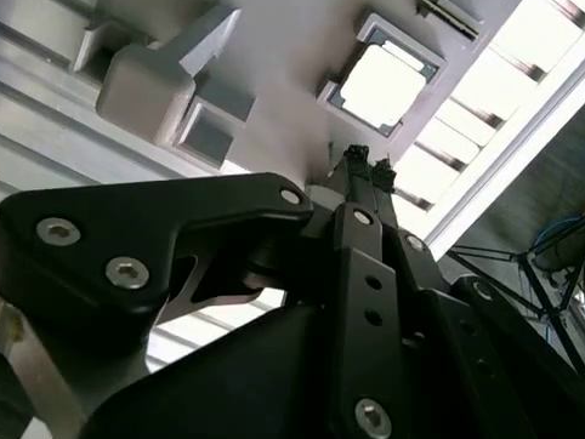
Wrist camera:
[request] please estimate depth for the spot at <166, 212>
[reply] 0.091 m
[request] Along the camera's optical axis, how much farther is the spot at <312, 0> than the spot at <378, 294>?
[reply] 0.197 m
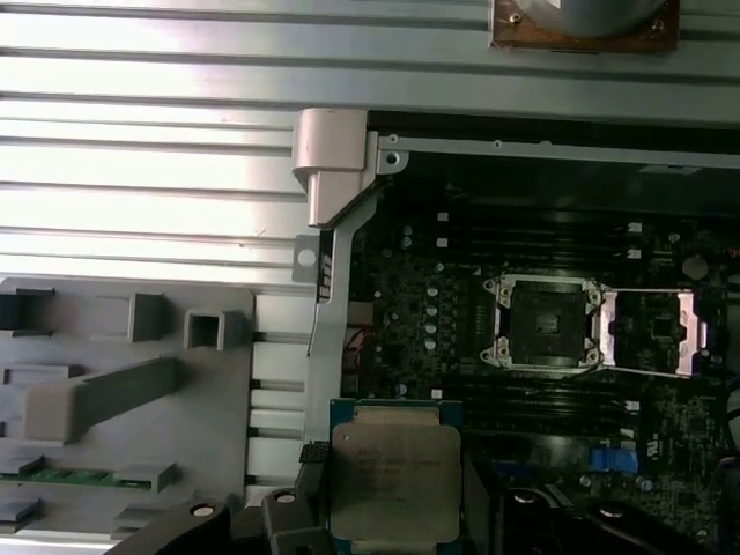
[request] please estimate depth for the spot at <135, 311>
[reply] 0.346 m
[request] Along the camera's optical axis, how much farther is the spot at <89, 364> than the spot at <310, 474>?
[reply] 0.251 m
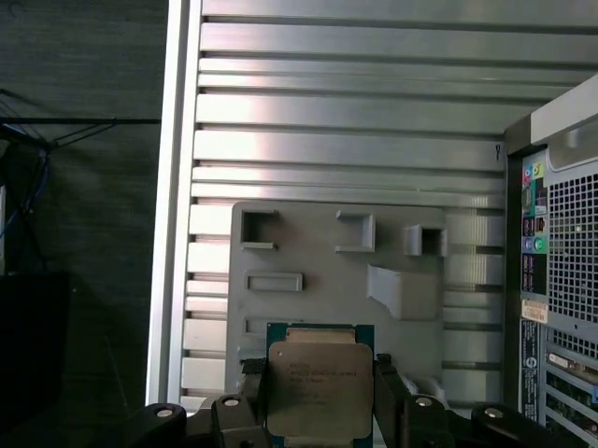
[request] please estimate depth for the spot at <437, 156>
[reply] 0.389 m
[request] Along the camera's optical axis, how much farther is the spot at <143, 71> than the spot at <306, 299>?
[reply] 0.923 m
